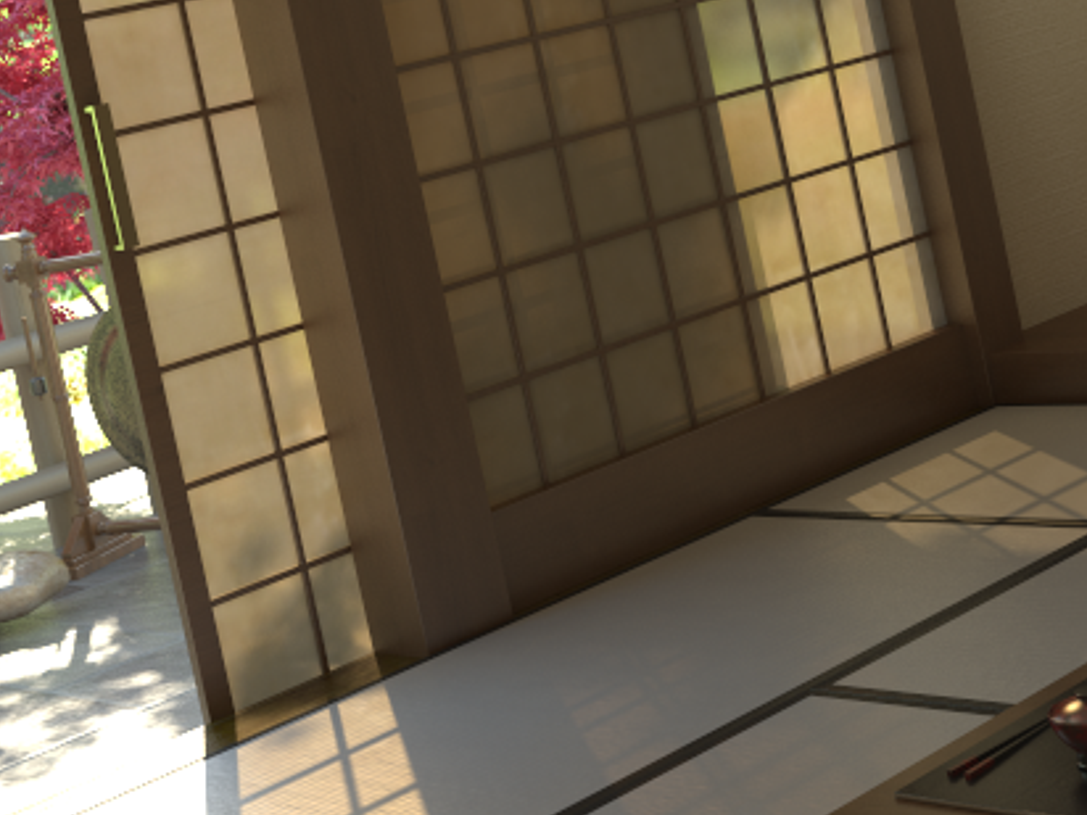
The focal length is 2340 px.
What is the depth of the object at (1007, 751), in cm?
271.2
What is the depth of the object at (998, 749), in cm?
272.6
